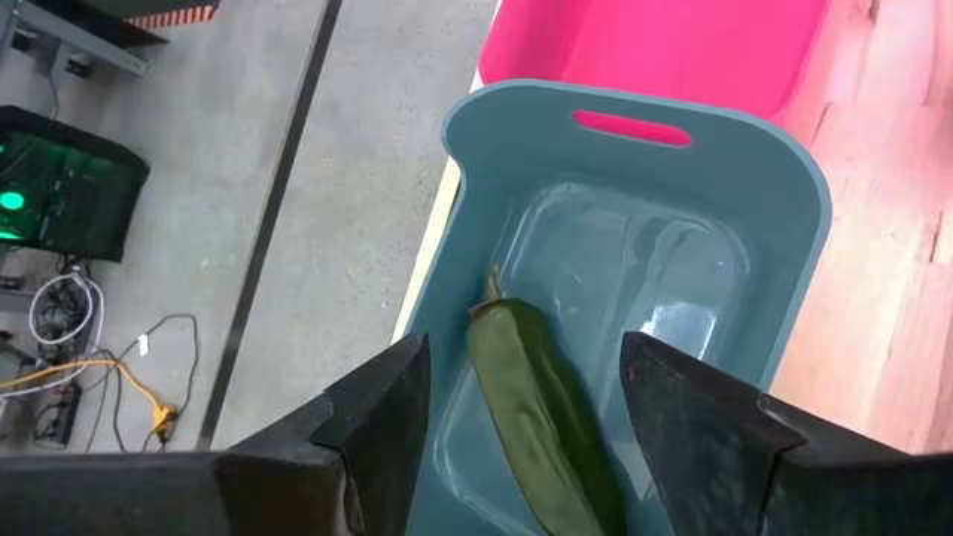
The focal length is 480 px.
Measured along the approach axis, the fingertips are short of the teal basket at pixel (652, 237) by 12.4 centimetres.
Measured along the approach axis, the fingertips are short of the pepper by 8.0 centimetres.
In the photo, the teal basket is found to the right of the gripper.
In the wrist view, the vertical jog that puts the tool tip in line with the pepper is 7.2 centimetres down.
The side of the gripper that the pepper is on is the right.
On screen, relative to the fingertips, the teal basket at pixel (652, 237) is higher.
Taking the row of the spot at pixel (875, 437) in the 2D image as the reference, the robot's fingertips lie above it.
